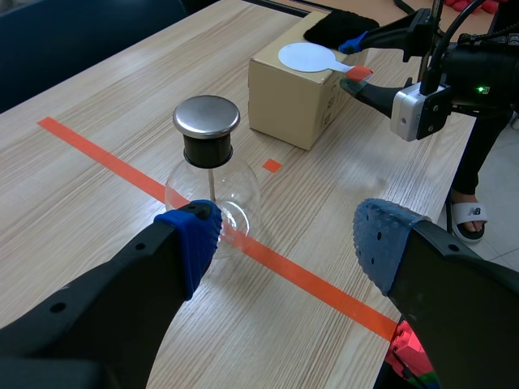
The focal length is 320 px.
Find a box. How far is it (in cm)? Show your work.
Pixel: (294, 104)
Endpoints: (249, 99), (338, 72)
Size in pixels = √((338 − 249)² + (99 − 72)²) = 93 px
Actual size ≈ 11.8 cm
Depth = focal length × actual size ÷ size in pixels = 320 × 11.8 ÷ 93 = 40.6 cm
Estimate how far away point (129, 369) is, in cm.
8.6
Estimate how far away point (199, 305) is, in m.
0.301
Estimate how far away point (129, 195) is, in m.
0.377
